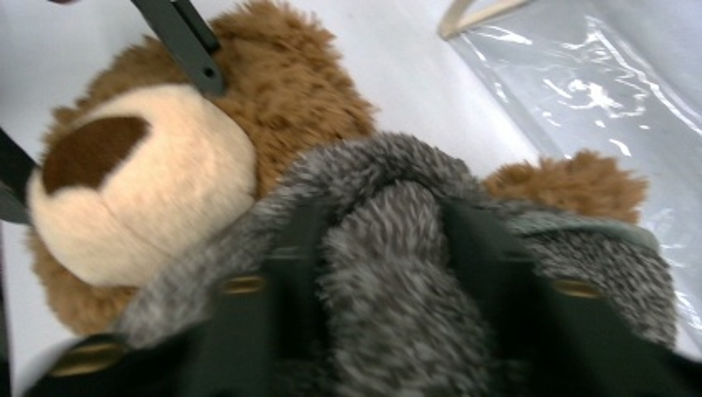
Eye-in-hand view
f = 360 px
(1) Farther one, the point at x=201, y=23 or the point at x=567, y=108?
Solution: point at x=567, y=108
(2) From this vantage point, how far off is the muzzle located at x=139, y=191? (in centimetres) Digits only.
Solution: 8.6
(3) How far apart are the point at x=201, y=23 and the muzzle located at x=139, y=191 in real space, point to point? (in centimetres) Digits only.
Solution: 6.1
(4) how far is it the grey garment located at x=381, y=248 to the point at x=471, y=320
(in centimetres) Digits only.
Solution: 2.3
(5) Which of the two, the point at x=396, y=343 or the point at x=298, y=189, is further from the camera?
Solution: point at x=298, y=189
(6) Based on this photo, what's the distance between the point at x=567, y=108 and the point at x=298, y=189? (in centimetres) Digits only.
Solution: 20.7
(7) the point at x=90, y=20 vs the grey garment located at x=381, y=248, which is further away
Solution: point at x=90, y=20
